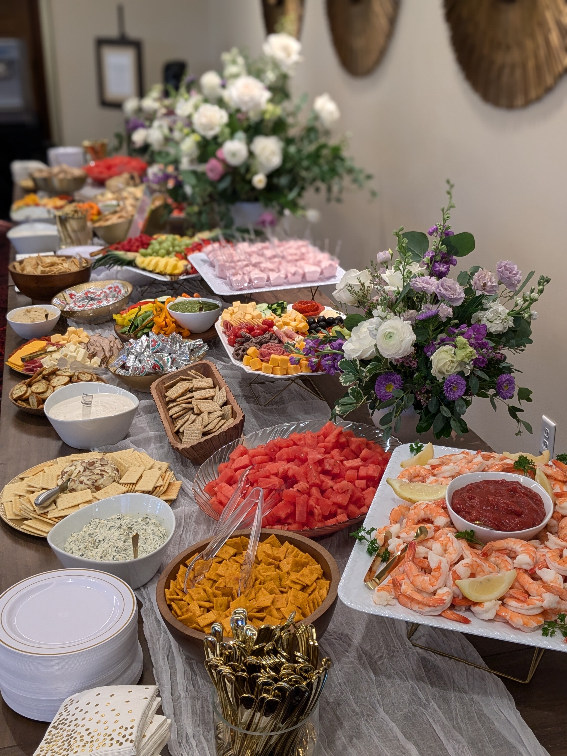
Depth to the glass platter of watermelon at (301,474), please. Tell me briefly. It's roughly 1.85 m from the lens.
Range to the white rectangular platter at (249,289)? Tell me briefly. Depth: 2.66 m.
Under 3 m from the camera, the wooden bowl of orange cracker at (258,598)? Yes.
Which one is farther, camera-wise: point (181,621) or point (486,382)? Tell me briefly. Looks like point (486,382).
I'd like the distance from the camera to the white serving bowl at (103,512). Tell me briefly. Approximately 1.83 m.
Please compute the straight-line distance between the white rectangular platter at (249,289) and the purple and white flower arrangement at (433,332). Tell me briefly. ~0.82 m
